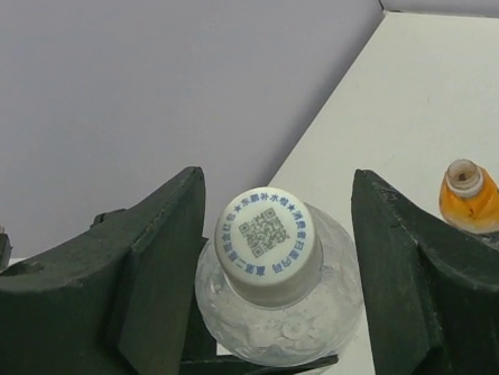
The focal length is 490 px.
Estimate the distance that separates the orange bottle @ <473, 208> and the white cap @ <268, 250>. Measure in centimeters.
34.3 centimeters
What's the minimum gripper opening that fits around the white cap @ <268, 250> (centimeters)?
2.9 centimeters
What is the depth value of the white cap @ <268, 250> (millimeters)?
139 millimeters
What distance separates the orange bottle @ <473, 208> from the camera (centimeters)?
43.3 centimeters
